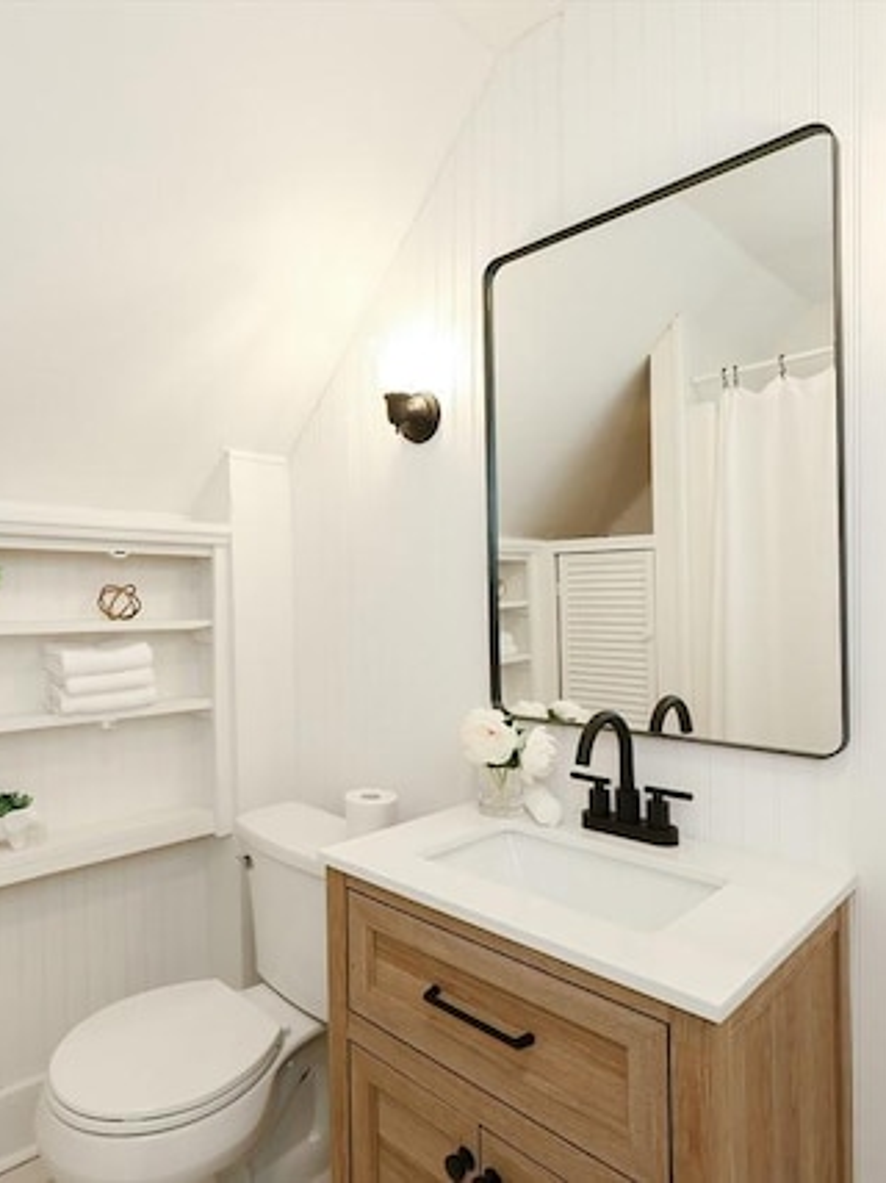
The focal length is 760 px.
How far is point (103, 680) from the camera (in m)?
1.948
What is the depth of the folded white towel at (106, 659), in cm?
195.8
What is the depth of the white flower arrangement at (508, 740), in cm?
147.3
